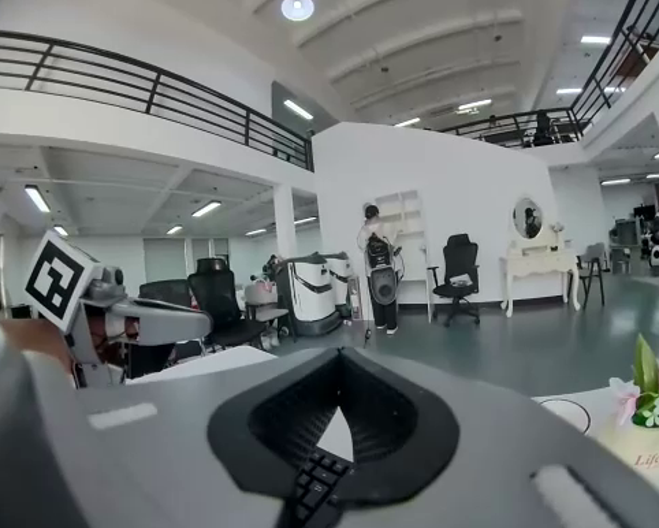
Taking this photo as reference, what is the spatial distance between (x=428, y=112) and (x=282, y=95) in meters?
4.79

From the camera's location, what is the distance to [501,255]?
233.6 cm

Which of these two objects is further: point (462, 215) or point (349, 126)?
point (349, 126)

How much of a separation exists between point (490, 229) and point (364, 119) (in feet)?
20.68

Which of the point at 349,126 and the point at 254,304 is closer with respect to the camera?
the point at 254,304

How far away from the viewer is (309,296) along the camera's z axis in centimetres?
263.4

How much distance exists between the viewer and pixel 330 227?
12.565 ft

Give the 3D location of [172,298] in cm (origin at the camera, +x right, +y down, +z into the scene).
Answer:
(-147.6, 34.8, 170.2)

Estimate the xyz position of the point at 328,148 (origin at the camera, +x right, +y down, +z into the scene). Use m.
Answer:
(-0.031, -2.278, 3.708)

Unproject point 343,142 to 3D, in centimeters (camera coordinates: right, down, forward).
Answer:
(25.4, -227.5, 349.3)

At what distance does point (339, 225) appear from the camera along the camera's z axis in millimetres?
3691

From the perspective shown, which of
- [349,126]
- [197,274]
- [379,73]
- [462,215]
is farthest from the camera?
[379,73]

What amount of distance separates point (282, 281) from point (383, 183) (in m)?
2.20

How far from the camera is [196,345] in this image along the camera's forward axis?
1.64 metres

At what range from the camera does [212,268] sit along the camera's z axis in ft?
6.62

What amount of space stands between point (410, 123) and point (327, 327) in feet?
23.93

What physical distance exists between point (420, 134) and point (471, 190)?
1204 mm

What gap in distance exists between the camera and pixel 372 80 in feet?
15.07

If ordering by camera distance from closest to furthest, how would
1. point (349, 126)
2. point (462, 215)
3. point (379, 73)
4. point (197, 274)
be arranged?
point (197, 274), point (462, 215), point (349, 126), point (379, 73)

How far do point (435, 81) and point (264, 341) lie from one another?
25.239 feet

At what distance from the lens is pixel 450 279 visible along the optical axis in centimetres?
260.5

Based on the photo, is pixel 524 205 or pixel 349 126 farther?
pixel 349 126

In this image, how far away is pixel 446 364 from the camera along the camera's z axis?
155.1 cm
